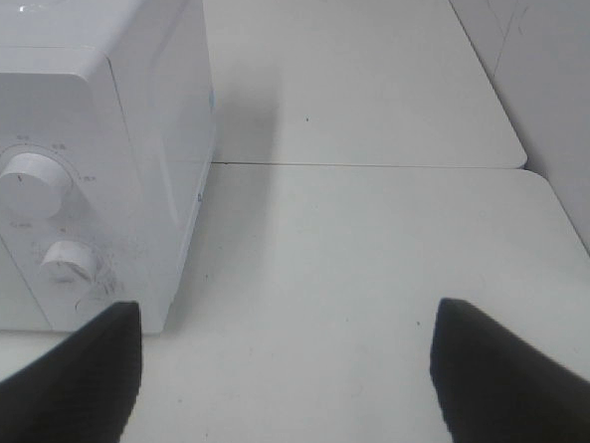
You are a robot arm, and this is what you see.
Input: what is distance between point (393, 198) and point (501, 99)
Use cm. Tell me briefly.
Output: It comes to 27.2 centimeters.
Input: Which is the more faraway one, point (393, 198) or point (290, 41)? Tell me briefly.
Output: Point (290, 41) is farther.
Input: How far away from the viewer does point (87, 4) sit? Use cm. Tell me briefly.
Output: Roughly 31.3 centimeters from the viewpoint.
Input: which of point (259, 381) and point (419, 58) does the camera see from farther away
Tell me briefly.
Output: point (419, 58)
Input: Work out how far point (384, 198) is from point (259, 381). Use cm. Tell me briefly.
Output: ~25.5 centimeters
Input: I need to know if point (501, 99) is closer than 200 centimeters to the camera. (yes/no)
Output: yes
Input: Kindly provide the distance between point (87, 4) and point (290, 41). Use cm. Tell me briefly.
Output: Roughly 56.2 centimeters.
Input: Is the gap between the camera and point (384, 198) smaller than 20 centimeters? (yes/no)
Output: no
